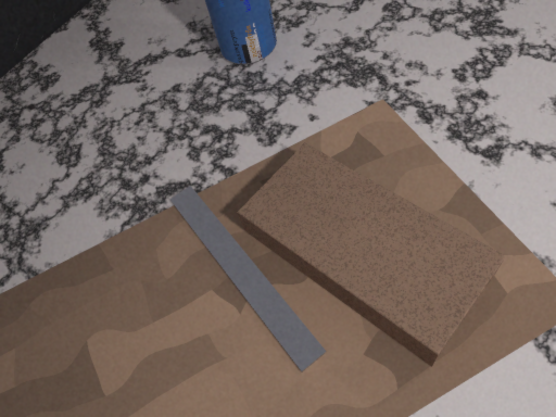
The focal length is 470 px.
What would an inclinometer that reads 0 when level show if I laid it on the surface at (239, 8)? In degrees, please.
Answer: 90 deg.
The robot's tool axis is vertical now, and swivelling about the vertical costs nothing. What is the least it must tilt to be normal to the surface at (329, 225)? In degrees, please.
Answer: 0 deg.
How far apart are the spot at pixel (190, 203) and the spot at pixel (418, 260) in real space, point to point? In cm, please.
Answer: 23.7 centimetres.
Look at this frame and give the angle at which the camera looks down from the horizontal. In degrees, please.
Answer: 57 deg.
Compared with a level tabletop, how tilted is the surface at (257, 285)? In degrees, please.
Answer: 0 deg.
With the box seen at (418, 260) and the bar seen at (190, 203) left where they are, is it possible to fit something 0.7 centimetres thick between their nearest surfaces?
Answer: Yep.
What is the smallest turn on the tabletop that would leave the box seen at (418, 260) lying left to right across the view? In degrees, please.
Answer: 41 deg.
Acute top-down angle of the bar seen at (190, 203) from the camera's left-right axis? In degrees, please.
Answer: 53 deg.
